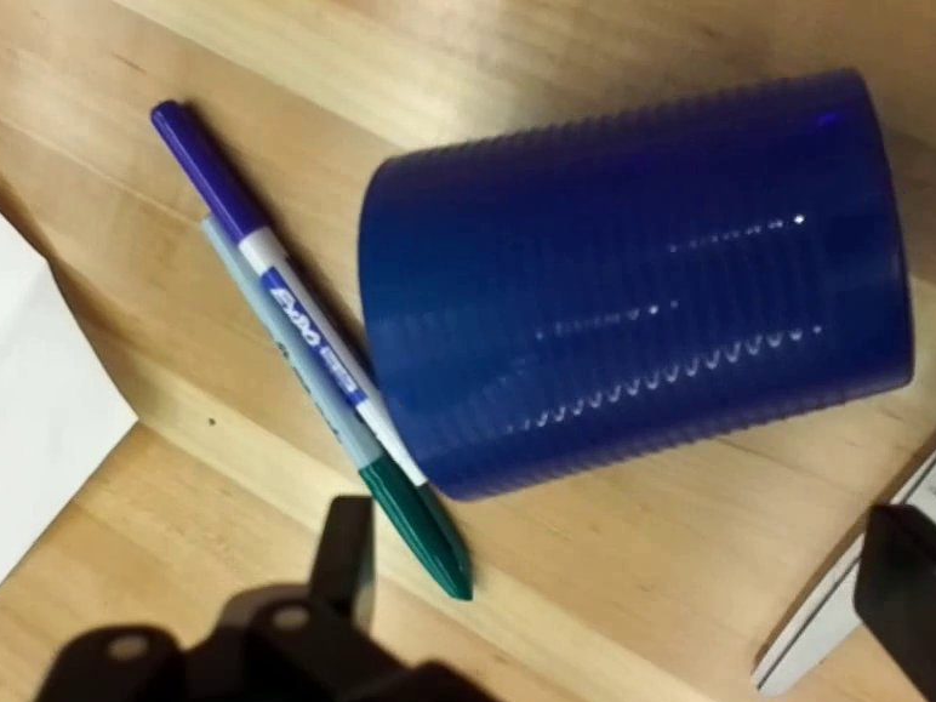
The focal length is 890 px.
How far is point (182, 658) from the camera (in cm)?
10.8
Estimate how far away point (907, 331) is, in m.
0.152
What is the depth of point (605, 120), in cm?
17.1
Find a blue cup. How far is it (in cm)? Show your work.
Location: (637, 286)
Edge pixels: (369, 340), (899, 234)
Span in the image = sqrt((899 - 369)^2 + (340 - 234)^2) = 540 px
Real span: about 9.3 cm
Depth = focal length * real span / span in the image = 890 * 9.3 / 540 = 15.3 cm
